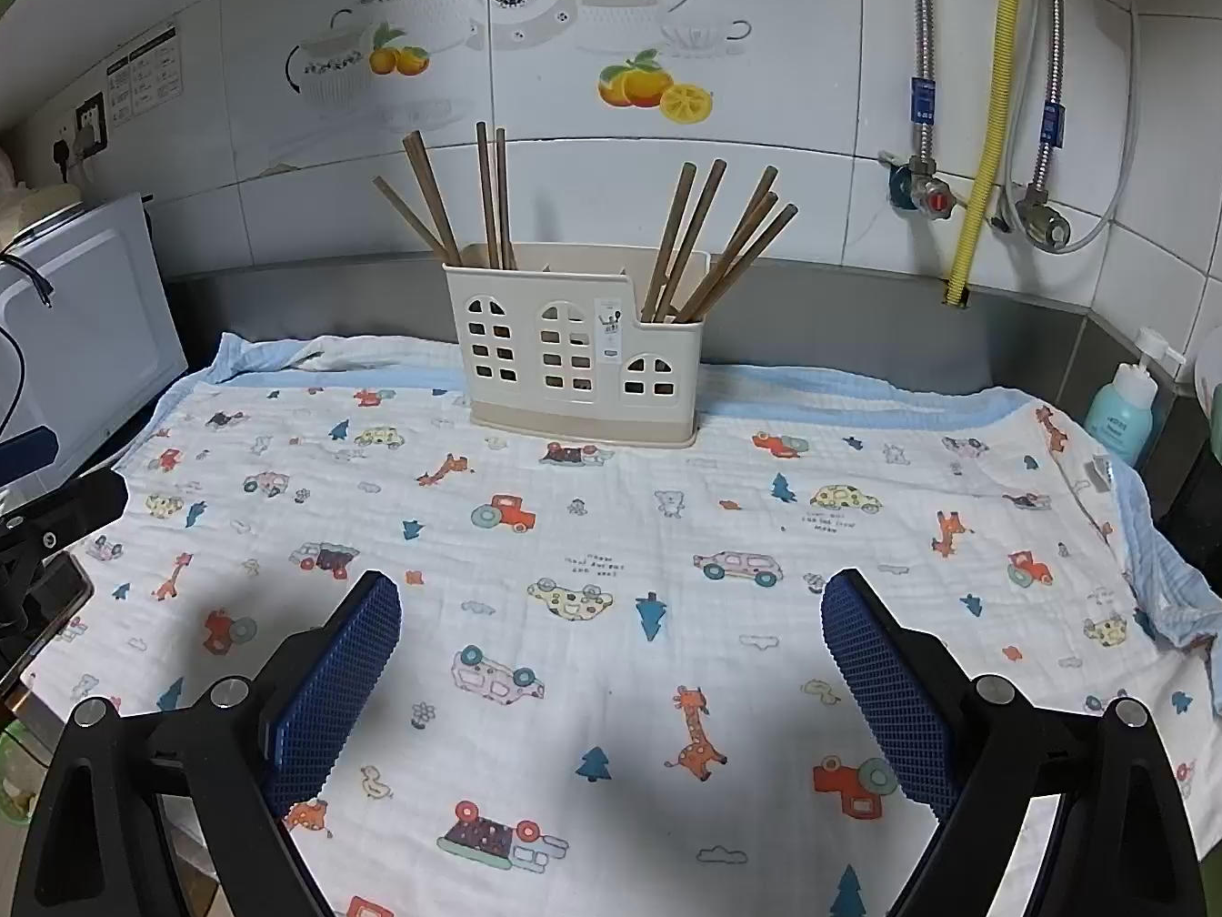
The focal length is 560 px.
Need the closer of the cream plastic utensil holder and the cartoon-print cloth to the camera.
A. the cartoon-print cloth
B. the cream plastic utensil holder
A
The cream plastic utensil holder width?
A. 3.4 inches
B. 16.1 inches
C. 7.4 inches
C
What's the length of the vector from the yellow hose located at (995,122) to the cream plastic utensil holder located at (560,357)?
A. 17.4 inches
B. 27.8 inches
A
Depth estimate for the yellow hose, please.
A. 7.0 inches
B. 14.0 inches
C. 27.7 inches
B
